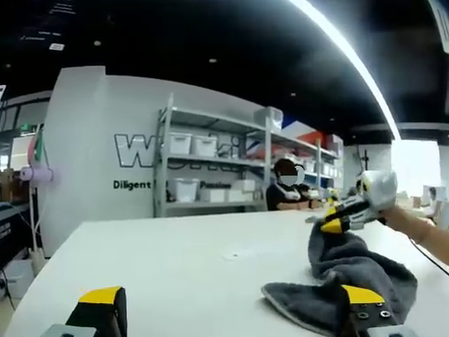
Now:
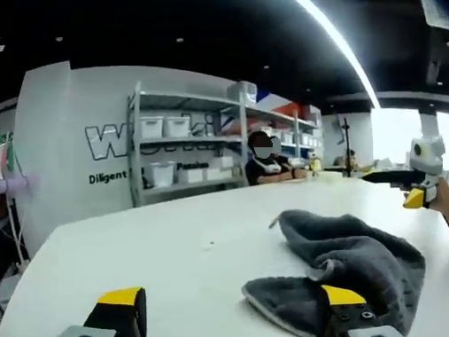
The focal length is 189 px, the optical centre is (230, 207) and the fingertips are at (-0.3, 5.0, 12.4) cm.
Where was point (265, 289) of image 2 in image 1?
[282, 291]
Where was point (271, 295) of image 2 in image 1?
[287, 297]
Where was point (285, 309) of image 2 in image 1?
[299, 309]
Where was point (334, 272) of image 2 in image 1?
[334, 281]
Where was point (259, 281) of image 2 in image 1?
[276, 285]
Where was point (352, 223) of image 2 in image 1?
[356, 247]
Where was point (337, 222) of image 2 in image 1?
[344, 245]
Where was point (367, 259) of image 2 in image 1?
[362, 273]
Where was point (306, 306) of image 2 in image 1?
[317, 308]
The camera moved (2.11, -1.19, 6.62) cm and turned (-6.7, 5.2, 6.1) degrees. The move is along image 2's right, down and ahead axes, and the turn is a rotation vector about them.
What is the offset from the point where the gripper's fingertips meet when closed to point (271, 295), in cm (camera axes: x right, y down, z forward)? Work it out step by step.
Same point in image 1: (287, 297)
Lens distortion: large, but it has little effect on this depth
With the camera's turn undone = (287, 297) rotated by (6.7, -5.2, -6.1) degrees = (274, 264)
Parallax in y = 264 - 295 = -31 px
Pixels from centre = 264 - 207 = 57 px
Depth = (focal length × move down - pixels from centre × move ahead) / parallax = (189 × (-1.19) - 57 × 6.62) / (-31) = (-224.91 - 377.34) / (-31) = -602.25 / (-31) = 19.4 cm
Right of the camera ≈ 4.7 cm
Down from the camera ≈ 10.1 cm
Offset = (right, down, depth) - fingertips = (4.7, 10.1, 19.4) - (-0.3, 5.0, 12.4) = (5.0, 5.1, 7.0) cm
Between the fingers? no
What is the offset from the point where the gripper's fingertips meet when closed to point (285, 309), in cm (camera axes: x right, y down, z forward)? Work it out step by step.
Same point in image 1: (299, 309)
Lens distortion: large, but it has little effect on this depth
With the camera's turn undone = (299, 309) rotated by (6.7, -5.2, -6.1) degrees = (286, 273)
Parallax in y = 273 - 309 = -36 px
Pixels from centre = 273 - 207 = 66 px
Depth = (focal length × move down - pixels from centre × move ahead) / parallax = (189 × (-1.19) - 66 × 6.62) / (-36) = (-224.91 - 436.92) / (-36) = -661.83 / (-36) = 18.4 cm
Right of the camera ≈ 6.3 cm
Down from the camera ≈ 11.5 cm
Offset = (right, down, depth) - fingertips = (6.3, 11.5, 18.4) - (-0.3, 5.0, 12.4) = (6.6, 6.5, 6.0) cm
Between the fingers? no
